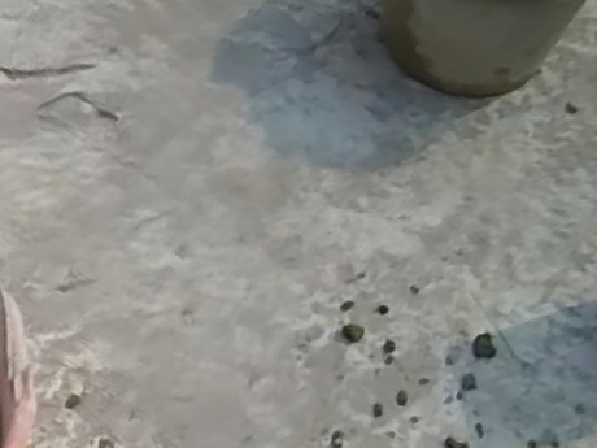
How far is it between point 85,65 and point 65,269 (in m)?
0.274

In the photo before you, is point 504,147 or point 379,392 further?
point 504,147

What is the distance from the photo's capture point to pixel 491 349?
2.798 feet

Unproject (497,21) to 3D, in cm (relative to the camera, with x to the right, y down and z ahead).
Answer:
(19.9, -20.3, 90.8)

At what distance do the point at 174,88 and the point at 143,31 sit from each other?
97 millimetres

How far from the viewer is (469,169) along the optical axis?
984 millimetres

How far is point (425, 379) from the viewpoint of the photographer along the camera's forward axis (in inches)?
32.74

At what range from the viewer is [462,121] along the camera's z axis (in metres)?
1.029

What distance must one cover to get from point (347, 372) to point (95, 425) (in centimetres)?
22.6

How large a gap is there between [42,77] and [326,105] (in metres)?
0.323

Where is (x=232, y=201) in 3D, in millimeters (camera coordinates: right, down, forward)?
(-67, -22, 917)

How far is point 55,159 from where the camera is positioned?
3.032 feet

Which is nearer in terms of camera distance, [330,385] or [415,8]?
[330,385]

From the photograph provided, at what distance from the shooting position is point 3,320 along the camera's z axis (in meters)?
0.647

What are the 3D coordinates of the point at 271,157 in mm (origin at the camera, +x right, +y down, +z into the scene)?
(-28, -70, 951)

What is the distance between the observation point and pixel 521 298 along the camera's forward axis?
0.891 metres

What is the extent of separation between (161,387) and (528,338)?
34.1cm

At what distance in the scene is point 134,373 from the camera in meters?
0.805

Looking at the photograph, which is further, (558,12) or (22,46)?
(22,46)

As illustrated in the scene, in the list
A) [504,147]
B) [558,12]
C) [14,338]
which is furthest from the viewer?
[504,147]

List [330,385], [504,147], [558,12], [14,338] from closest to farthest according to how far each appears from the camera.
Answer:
1. [14,338]
2. [330,385]
3. [558,12]
4. [504,147]

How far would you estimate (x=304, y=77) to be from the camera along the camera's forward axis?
101.8 centimetres

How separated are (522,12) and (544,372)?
34.4cm
